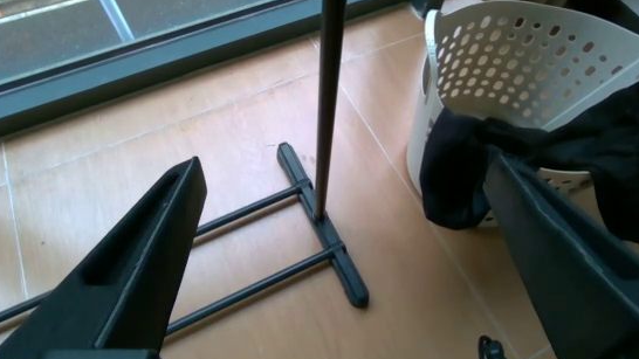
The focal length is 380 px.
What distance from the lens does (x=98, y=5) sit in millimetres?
831

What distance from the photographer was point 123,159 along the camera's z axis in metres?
0.873

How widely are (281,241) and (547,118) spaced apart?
648mm

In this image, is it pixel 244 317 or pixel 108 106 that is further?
pixel 108 106

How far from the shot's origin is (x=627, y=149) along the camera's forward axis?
538mm

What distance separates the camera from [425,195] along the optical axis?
57.9 cm

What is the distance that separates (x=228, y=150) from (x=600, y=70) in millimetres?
780

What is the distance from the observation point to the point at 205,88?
0.970 m

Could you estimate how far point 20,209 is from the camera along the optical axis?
811 millimetres

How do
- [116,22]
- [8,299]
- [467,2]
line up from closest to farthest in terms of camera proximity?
[8,299]
[116,22]
[467,2]

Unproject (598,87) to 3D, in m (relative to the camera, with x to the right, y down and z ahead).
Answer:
(0.540, -0.179, 0.734)

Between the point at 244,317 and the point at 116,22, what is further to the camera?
the point at 116,22

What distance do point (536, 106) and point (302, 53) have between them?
59.2 cm

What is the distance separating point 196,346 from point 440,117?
59.2 centimetres

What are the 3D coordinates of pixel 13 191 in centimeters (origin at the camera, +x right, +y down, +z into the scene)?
(-67.3, 2.6, 82.9)

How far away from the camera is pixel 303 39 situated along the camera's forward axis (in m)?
1.052

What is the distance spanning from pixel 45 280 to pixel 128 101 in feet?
1.460

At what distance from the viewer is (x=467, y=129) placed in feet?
1.805

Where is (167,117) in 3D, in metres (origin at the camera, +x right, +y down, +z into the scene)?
(-0.369, -0.152, 0.927)

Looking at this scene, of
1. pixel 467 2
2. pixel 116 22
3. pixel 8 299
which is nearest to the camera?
pixel 8 299

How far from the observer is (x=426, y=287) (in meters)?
0.774

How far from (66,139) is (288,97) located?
53.5 centimetres
